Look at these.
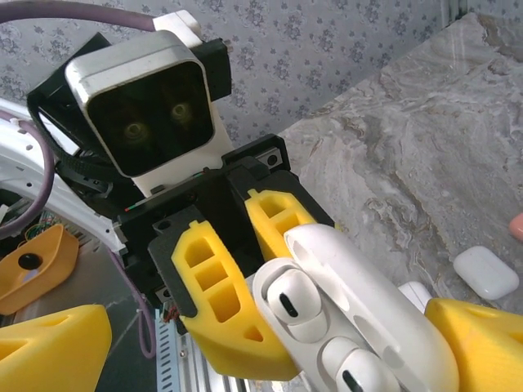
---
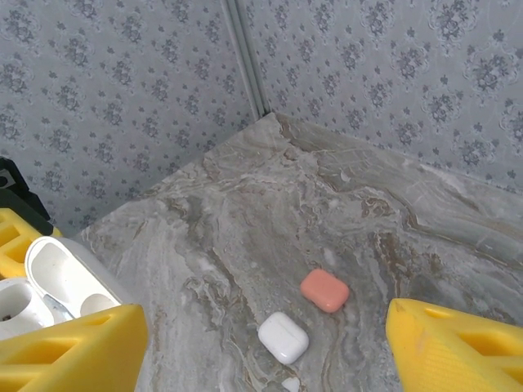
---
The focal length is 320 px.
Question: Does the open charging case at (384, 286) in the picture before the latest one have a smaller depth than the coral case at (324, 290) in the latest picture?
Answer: Yes

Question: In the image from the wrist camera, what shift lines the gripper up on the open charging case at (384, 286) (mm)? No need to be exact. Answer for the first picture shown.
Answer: 30 mm to the right, 16 mm up

